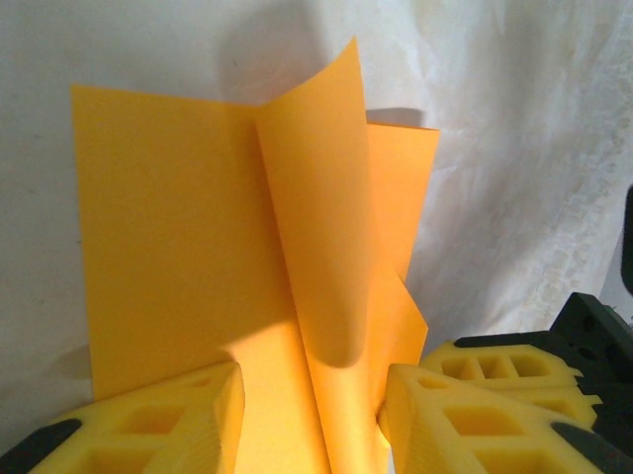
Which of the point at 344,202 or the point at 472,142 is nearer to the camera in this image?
the point at 344,202

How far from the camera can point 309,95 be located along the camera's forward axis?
6.6 centimetres

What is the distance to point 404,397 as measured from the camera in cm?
7.7

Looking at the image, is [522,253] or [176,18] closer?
[176,18]

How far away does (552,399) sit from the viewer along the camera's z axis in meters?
0.12

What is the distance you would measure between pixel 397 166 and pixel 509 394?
0.272ft

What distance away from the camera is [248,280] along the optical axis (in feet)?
0.29

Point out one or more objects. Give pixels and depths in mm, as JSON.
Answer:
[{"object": "flat layers", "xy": [167, 226], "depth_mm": 71}]

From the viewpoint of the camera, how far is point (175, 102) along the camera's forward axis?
0.216 ft

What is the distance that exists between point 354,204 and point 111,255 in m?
0.05

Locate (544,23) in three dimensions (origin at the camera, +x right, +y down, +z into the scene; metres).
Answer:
(0.097, -0.090, 0.159)

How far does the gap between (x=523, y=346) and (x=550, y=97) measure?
12.3 cm

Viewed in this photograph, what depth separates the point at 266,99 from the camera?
3.08 inches

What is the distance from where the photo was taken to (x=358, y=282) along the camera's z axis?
0.09m

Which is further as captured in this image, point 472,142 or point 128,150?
point 472,142

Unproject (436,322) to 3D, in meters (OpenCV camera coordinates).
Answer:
(0.055, 0.035, 0.167)

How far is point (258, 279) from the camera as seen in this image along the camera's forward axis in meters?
0.09

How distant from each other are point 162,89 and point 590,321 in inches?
6.78
